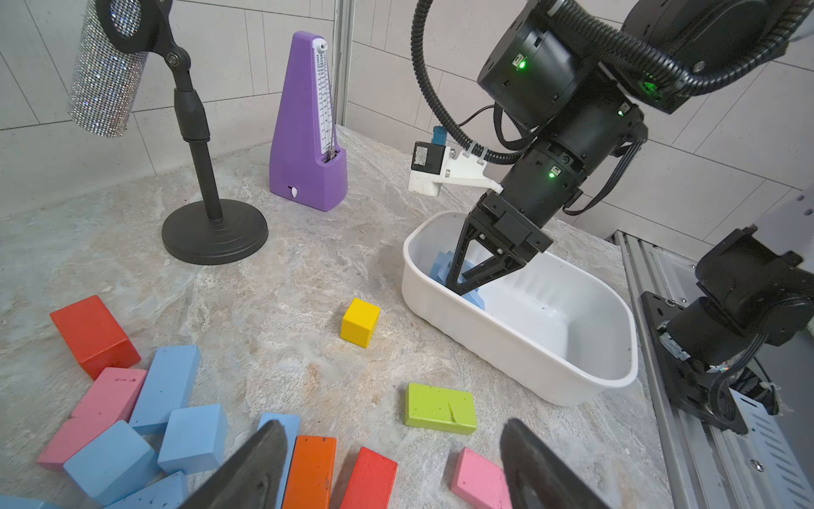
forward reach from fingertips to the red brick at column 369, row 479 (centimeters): 5
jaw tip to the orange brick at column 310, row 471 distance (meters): 0.13
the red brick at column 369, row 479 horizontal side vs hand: left
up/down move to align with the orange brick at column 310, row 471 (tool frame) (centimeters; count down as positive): 11
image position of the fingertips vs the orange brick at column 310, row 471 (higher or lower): higher
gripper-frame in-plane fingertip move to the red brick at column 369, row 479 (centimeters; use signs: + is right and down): -2, 12
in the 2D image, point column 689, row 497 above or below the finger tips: below
